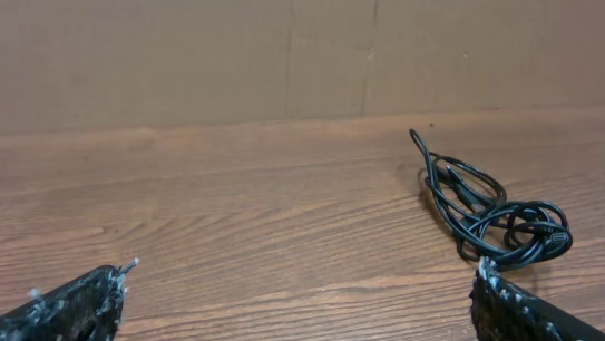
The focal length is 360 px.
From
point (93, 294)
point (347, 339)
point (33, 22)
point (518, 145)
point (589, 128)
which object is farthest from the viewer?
point (589, 128)

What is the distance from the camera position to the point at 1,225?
368 millimetres

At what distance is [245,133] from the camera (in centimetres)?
58.5

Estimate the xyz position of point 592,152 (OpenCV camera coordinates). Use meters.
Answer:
(0.473, -0.030, 0.585)

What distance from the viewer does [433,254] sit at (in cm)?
36.2

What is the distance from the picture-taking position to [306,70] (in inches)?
24.02

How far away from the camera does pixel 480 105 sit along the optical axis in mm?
735

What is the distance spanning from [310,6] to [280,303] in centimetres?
45.2

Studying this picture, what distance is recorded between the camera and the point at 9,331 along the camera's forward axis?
6.1 centimetres

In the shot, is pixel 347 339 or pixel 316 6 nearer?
pixel 347 339

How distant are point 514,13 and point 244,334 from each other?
2.329 feet

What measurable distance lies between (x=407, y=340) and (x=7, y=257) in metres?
0.358

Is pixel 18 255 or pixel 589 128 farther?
pixel 589 128

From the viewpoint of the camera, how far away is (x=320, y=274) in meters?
0.332

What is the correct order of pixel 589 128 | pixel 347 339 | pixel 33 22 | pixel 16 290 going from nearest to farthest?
pixel 347 339 → pixel 16 290 → pixel 33 22 → pixel 589 128

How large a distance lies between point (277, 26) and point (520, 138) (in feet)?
1.488

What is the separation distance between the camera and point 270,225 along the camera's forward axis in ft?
1.271

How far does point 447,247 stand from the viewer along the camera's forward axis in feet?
1.219

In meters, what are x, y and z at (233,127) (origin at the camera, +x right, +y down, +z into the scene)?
(-0.115, -0.071, 0.600)

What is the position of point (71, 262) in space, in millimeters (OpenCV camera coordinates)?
(-211, 84, 330)

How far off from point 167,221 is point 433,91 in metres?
0.541

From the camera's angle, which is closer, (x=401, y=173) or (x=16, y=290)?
(x=16, y=290)

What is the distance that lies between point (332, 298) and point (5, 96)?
0.546 m
